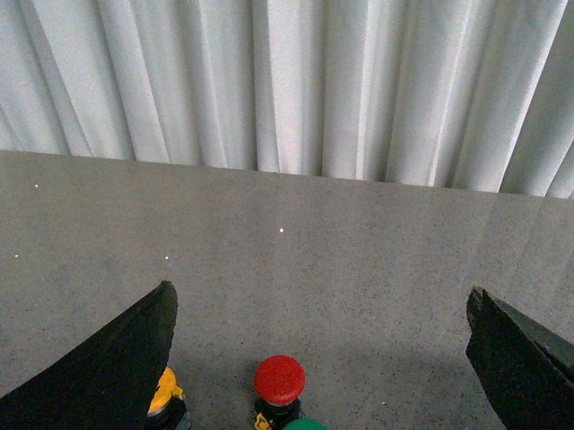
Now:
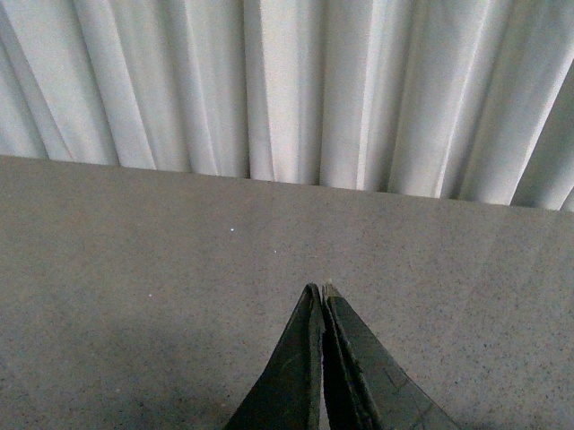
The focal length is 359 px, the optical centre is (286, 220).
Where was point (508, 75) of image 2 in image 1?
[491, 71]
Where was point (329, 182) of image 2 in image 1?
[331, 172]
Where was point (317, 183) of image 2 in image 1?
[320, 174]
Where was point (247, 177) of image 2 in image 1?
[255, 170]
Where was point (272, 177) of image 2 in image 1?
[277, 169]
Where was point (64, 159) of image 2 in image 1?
[84, 154]
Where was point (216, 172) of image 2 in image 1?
[226, 165]
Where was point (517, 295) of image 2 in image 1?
[501, 265]
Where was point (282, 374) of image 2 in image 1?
on the gripper
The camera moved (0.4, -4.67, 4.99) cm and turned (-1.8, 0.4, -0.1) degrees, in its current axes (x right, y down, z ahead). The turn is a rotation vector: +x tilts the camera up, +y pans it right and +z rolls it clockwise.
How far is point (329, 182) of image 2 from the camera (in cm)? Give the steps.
In image 1: (331, 172)
Lens distortion: small
Corrected for the turn = (331, 172) rotated by (1.8, -0.4, 0.1) degrees = (329, 161)
Disparity in y = 161 − 182 = -21 px
Pixels from centre = 161 − 220 = -59 px
Depth = (focal length × move down − pixels from centre × move ahead) / disparity = (359 × (-4.67) − (-59) × 4.99) / (-21) = (-1676.53 − (-294.41)) / (-21) = -1382.12 / (-21) = 65.8 cm
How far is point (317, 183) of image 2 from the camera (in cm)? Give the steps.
In image 1: (320, 174)
Lens distortion: small
Corrected for the turn = (320, 174) rotated by (1.8, -0.4, 0.1) degrees = (318, 163)
Disparity in y = 163 − 183 = -20 px
Pixels from centre = 163 − 220 = -57 px
Depth = (focal length × move down − pixels from centre × move ahead) / disparity = (359 × (-4.67) − (-57) × 4.99) / (-20) = (-1676.53 − (-284.43)) / (-20) = -1392.1 / (-20) = 69.6 cm
